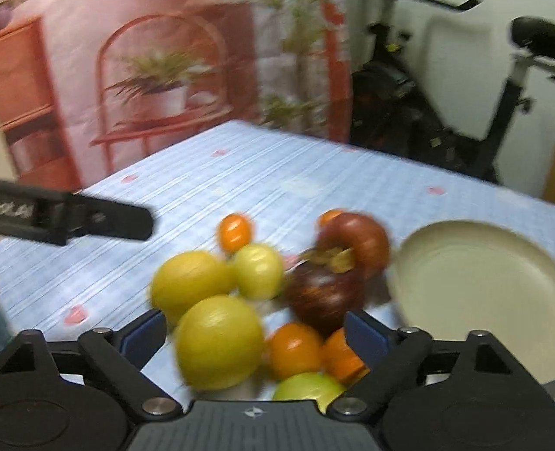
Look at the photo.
camera depth of the spot at pixel (119, 81) ... 817 mm
the spot at pixel (98, 100) to the spot at pixel (270, 63) straight line ... 579 mm
depth to the spot at pixel (214, 89) ... 979 mm
